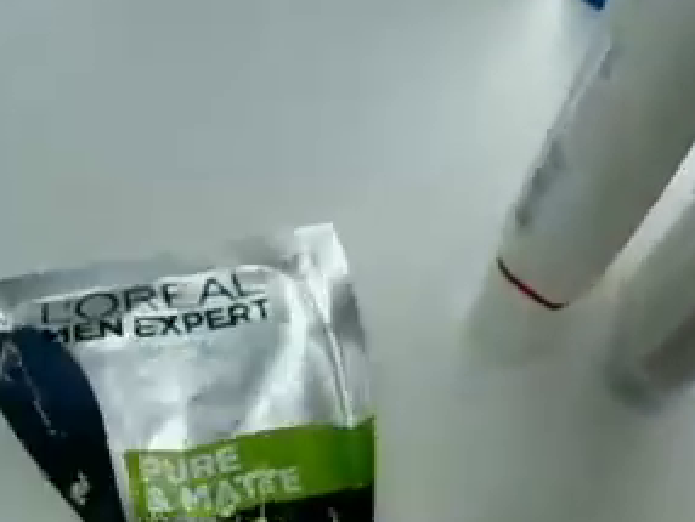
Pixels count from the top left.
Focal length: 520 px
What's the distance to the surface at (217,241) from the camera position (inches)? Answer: 7.2 inches
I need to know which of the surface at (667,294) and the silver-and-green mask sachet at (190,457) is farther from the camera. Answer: the surface at (667,294)
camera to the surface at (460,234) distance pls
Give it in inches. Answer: 8.1 inches
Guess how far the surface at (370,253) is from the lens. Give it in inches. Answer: 7.5 inches
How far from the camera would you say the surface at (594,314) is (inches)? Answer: 7.7 inches
